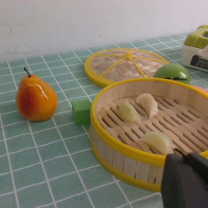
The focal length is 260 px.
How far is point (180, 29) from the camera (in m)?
0.894
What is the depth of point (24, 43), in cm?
73.2
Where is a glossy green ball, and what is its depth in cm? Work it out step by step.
Location: (171, 74)
Edge pixels: (158, 69), (189, 75)
Span in the image = sqrt((189 - 158)**2 + (75 - 69)**2) = 32 px
Real span ~ 6.4 cm
Distance from the camera = focal length * real span / span in the image = 260 * 6.4 / 32 = 52.0 cm
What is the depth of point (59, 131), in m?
0.483
